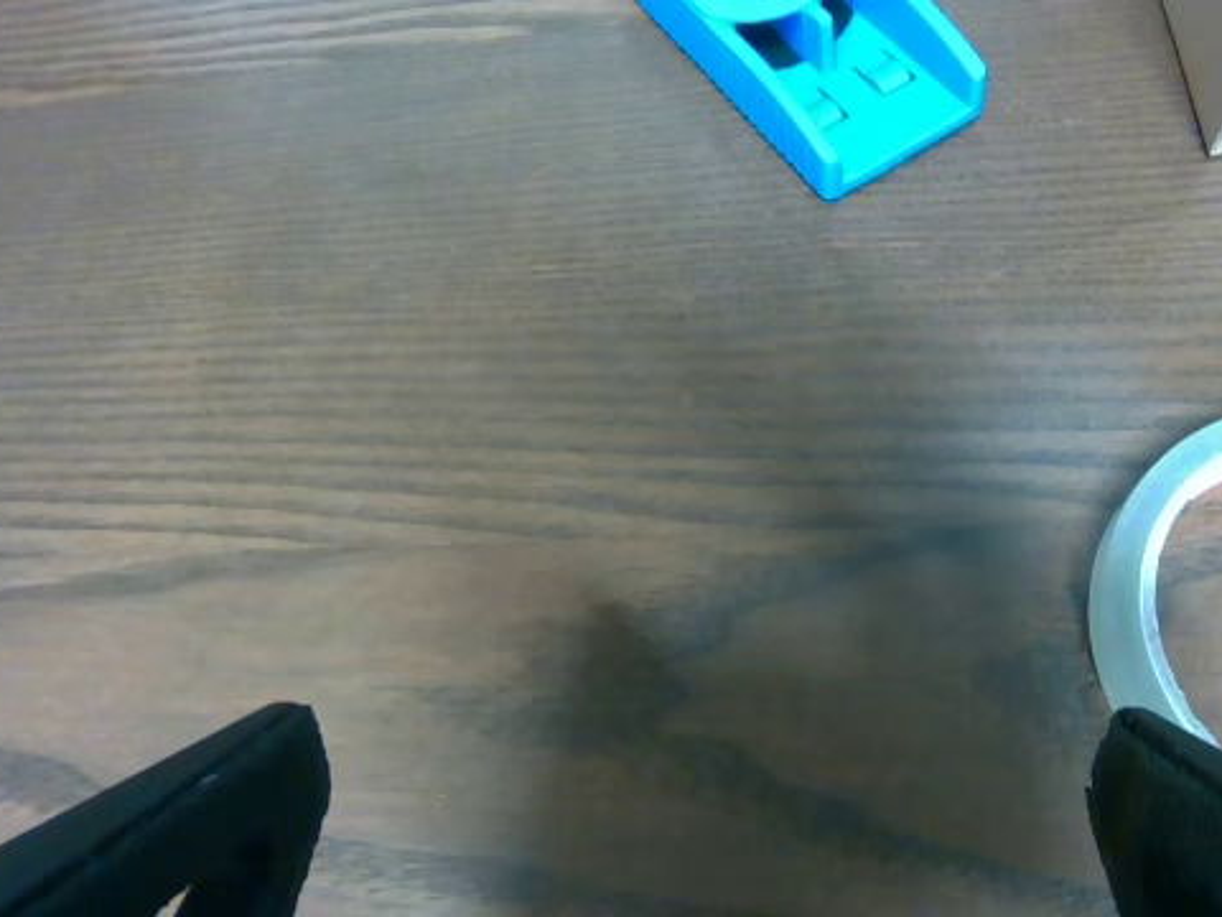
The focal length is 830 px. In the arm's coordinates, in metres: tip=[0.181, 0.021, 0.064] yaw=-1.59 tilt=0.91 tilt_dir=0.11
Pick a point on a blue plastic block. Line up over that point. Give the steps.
Blue plastic block: pixel (856, 75)
Spot straight below the gripper: (756, 793)
Error right in the image ≈ 0.032 m
Error up in the image ≈ 0.184 m
Image right, in the arm's axes = (cos(yaw), sin(yaw)) = (cos(-1.59), sin(-1.59)) = (-0.019, -1.000)
Image up, in the arm's axes = (-sin(yaw), cos(yaw)) = (1.000, -0.019)
Move = error right × image right + error up × image up = 0.032 × (-0.019, -1.000) + 0.184 × (1.000, -0.019) = (0.183, -0.035) m
Goal = tip + move = (0.181, 0.021) + (0.183, -0.035) = (0.364, -0.014) m
Length of the move = √(0.183² + (-0.035)²) = 0.186 m
Lined up before the move (within 0.02 m)? 0.186 ≥ 0.02, so no
